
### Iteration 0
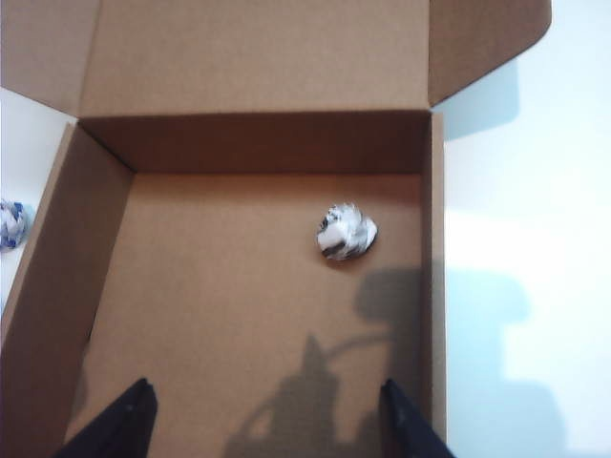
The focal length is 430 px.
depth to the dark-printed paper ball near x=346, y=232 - 23.2 cm.

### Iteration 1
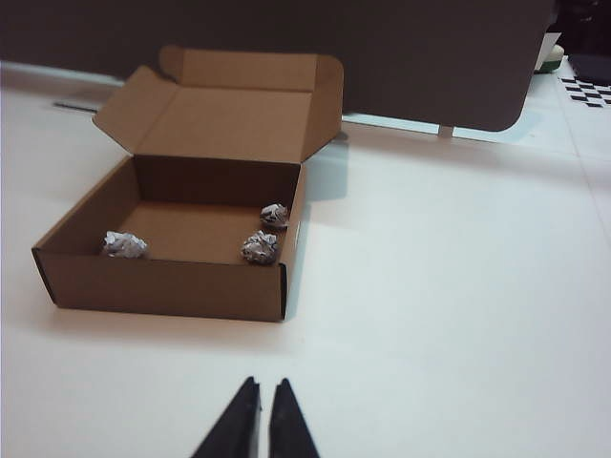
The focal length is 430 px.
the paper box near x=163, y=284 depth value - 35.5 cm.
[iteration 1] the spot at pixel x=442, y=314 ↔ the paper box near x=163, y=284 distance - 24.1 cm.
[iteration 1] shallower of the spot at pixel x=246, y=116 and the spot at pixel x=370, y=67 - The spot at pixel x=246, y=116.
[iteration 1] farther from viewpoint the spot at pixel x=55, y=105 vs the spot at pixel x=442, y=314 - The spot at pixel x=55, y=105.
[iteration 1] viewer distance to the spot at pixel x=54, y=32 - 86.1 cm.
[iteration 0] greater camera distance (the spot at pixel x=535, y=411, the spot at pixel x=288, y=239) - The spot at pixel x=288, y=239.
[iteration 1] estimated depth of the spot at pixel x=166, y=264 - 34.3 cm.
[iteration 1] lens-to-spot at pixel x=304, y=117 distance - 57.3 cm.
